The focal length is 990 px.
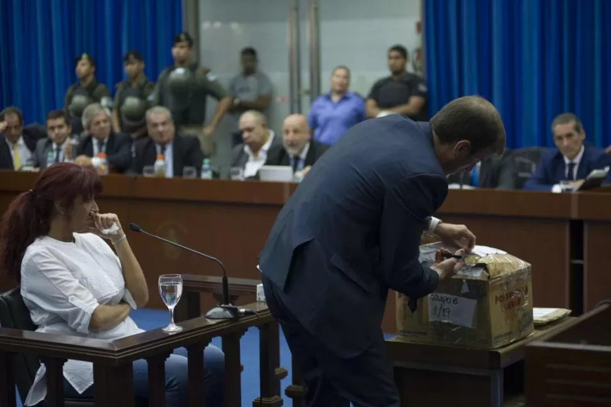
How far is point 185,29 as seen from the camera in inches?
350

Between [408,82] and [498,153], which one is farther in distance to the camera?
[408,82]

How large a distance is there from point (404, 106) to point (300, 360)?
17.7 feet

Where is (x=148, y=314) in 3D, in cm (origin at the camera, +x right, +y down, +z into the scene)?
(-87, 61, 547)

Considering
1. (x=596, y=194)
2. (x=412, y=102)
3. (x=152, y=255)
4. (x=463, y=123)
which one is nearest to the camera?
(x=463, y=123)

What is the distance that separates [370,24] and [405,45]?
392 millimetres

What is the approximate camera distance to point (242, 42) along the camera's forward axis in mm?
8844

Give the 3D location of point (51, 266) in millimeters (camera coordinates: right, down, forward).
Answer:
(-674, 167, 2629)

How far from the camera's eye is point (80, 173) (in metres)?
2.70

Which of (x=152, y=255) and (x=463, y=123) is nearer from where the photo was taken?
(x=463, y=123)

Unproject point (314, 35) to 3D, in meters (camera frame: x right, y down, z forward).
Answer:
(0.08, -1.43, 8.45)

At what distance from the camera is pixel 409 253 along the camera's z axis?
2123mm

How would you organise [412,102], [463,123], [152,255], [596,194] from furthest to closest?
[412,102] → [152,255] → [596,194] → [463,123]

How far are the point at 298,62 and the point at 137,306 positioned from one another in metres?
5.86

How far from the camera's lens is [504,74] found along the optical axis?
24.6 feet

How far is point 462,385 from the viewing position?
2.43 metres

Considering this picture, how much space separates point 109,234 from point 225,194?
8.06 feet

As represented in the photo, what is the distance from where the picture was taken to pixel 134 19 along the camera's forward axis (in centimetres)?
909

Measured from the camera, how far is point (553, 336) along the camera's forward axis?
7.13ft

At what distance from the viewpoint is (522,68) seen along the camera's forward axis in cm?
745

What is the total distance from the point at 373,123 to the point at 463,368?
2.11 ft

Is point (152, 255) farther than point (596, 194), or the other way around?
point (152, 255)

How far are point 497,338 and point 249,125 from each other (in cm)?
392
